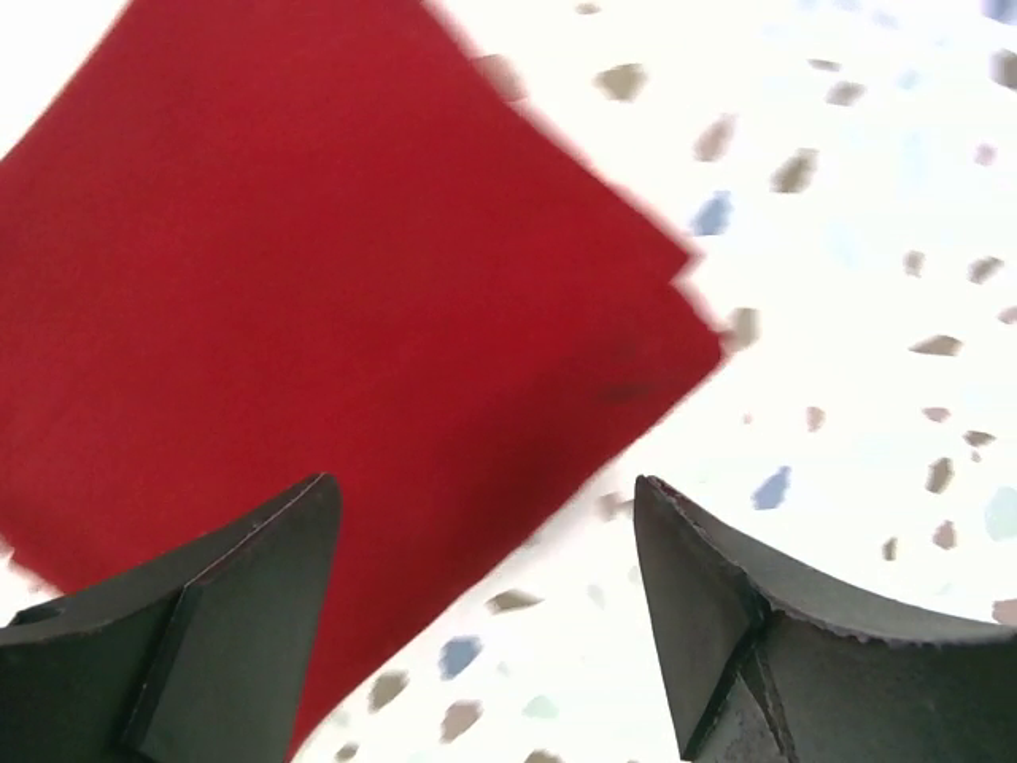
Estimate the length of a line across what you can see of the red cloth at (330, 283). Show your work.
True size ≈ 23.3 cm
Opposite edges: (52, 580), (501, 102)
Apparent size = √((501 − 52)² + (580 − 102)²) = 656 px
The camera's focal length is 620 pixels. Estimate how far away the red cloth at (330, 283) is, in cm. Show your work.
Depth = focal length × true size / apparent size = 620 × 23.3 / 656 = 22.0 cm
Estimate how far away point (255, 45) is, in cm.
20.2
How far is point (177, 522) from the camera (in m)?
0.219
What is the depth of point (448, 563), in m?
0.226
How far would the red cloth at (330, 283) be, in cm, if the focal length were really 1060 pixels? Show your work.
Depth = focal length × true size / apparent size = 1060 × 23.3 / 656 = 37.6 cm
